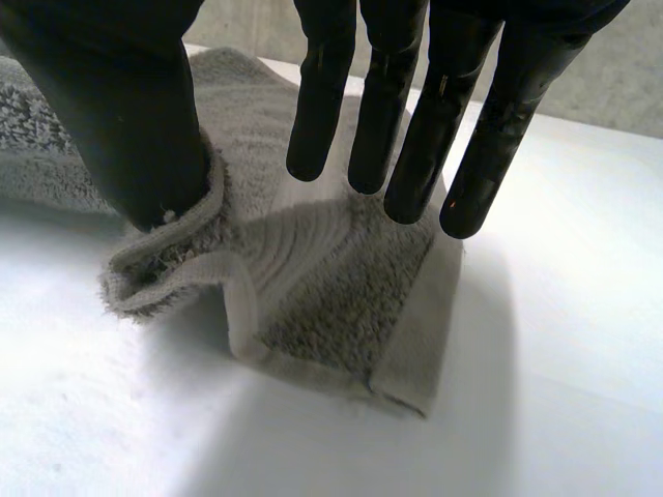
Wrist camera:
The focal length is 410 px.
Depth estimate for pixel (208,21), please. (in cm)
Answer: approx. 66.0 cm
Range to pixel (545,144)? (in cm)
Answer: approx. 43.0 cm
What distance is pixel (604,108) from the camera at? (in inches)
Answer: approx. 21.7 in
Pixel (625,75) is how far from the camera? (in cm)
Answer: approx. 52.8 cm
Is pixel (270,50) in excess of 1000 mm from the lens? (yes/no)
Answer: no
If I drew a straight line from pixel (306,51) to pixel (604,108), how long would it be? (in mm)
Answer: approx. 437 mm
